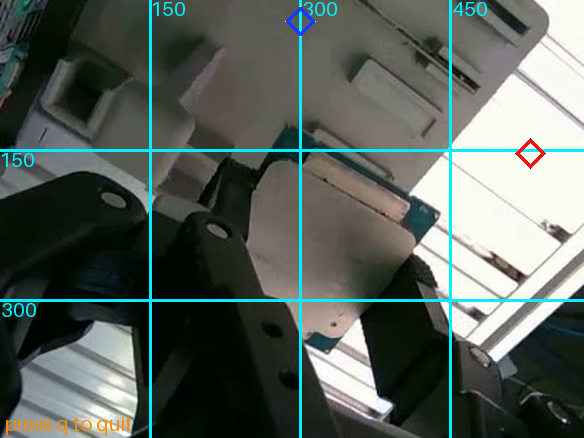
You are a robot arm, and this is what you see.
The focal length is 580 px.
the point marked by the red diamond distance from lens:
36.1 cm
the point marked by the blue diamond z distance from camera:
32.4 cm
